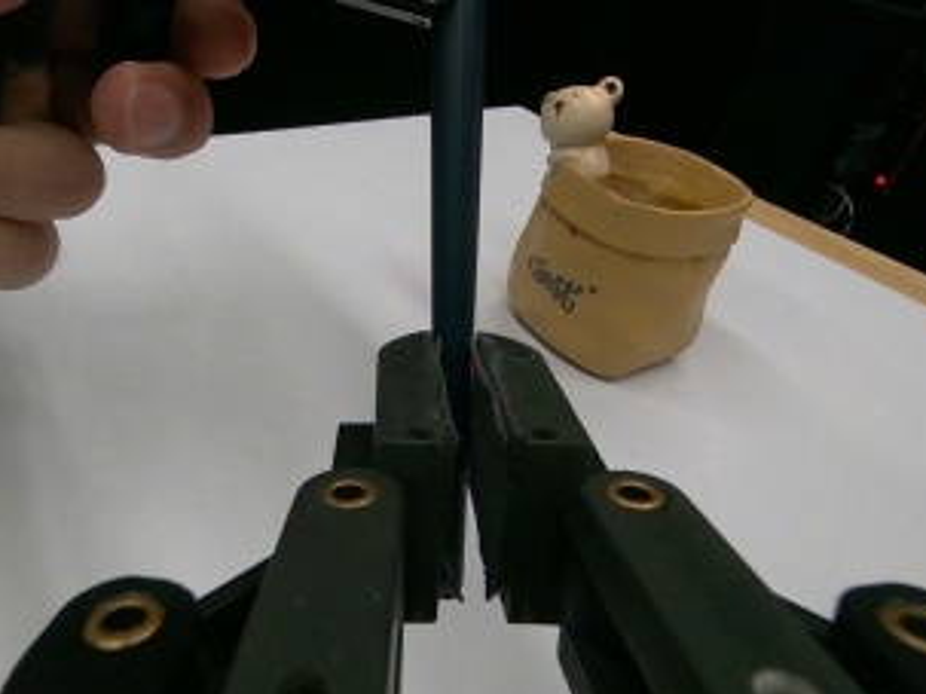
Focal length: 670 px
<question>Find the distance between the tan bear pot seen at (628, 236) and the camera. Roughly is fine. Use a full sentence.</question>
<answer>The depth of the tan bear pot seen at (628, 236) is 24 centimetres.</answer>
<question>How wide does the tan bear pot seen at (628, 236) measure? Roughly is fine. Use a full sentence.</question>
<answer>The physical width of the tan bear pot seen at (628, 236) comes out to 7 centimetres.</answer>
